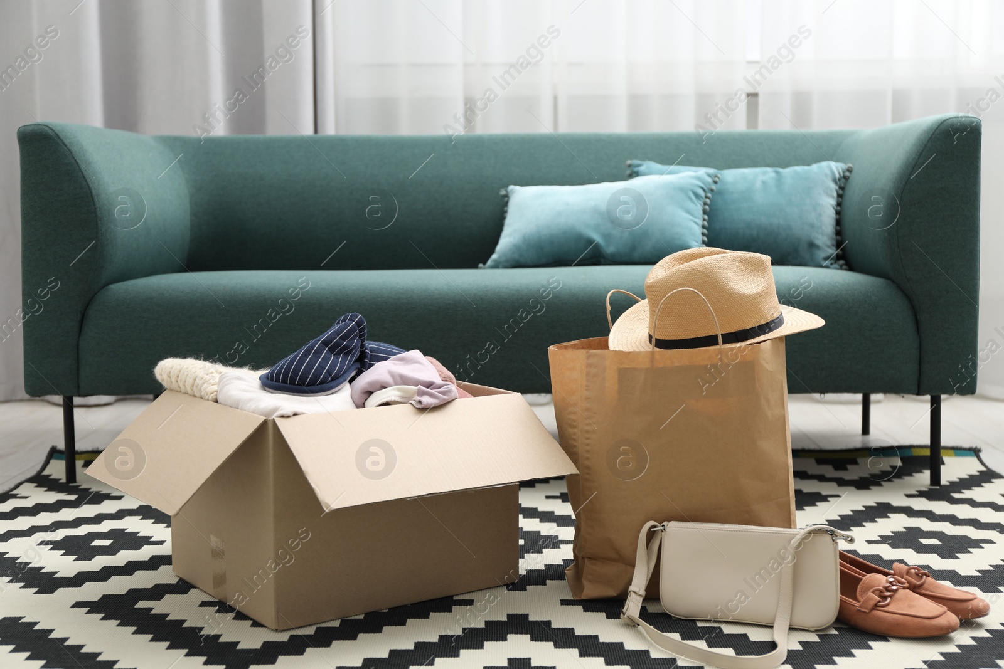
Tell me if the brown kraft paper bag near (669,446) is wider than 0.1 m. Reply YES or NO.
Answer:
YES
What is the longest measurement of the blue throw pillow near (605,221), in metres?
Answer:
0.46 m
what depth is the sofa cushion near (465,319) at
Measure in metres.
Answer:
2.61 m
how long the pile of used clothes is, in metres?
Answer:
0.44 m
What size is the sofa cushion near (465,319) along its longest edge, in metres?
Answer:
1.63 m
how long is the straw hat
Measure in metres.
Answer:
0.31 m
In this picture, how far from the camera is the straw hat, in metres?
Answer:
1.89 m
